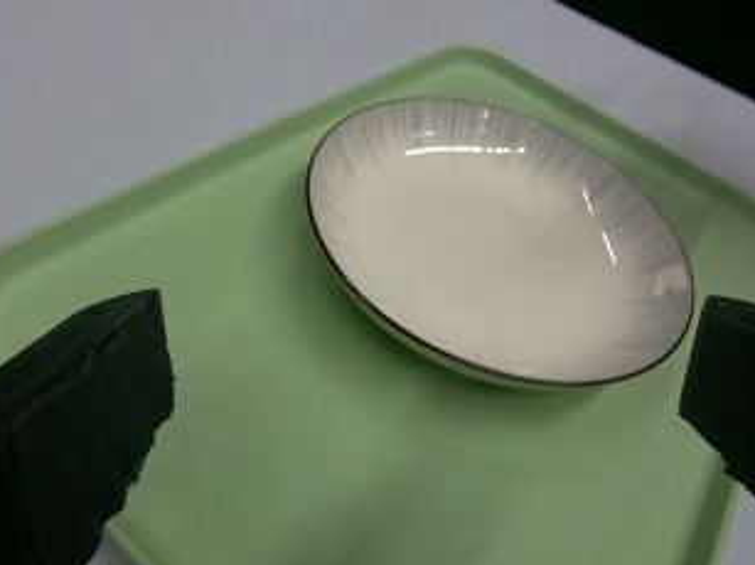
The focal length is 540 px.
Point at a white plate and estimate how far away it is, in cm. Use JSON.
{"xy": [505, 251], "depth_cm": 27.3}
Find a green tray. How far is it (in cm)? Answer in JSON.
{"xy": [352, 470], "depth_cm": 18.7}
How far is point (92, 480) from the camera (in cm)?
6.7
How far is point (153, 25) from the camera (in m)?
0.347
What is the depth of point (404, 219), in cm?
26.7
